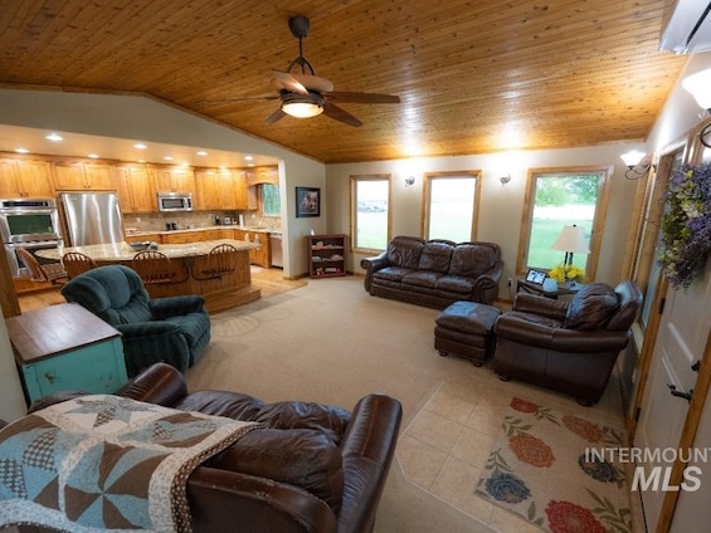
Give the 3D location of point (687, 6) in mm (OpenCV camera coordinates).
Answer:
(1475, -1152, 1407)

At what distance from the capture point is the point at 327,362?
3.34 meters

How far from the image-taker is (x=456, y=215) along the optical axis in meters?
5.76

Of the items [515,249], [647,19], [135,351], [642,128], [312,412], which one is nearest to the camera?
[312,412]

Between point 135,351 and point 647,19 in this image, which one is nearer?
point 647,19

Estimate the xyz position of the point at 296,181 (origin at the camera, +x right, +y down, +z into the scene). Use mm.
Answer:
(-1204, -1732, 6464)

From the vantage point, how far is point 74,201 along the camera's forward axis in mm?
5592

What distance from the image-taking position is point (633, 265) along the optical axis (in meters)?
3.62

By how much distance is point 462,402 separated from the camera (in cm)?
270

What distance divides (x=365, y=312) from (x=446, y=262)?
1.72m

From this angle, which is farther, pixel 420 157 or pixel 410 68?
pixel 420 157

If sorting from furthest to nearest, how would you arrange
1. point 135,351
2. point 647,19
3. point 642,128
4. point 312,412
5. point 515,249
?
point 515,249, point 642,128, point 135,351, point 647,19, point 312,412

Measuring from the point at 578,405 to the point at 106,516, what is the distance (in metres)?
3.18

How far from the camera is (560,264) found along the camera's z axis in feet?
15.3

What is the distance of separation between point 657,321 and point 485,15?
8.08 feet

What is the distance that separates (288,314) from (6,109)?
12.3ft

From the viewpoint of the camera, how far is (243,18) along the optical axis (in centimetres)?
245

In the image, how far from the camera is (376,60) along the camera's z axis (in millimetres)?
2999

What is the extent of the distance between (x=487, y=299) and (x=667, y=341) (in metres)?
2.75

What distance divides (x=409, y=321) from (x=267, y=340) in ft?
6.36

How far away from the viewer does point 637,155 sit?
3526 millimetres

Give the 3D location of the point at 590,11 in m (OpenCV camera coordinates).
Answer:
(1.61, -1.74, 2.17)

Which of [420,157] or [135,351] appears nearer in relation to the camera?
[135,351]
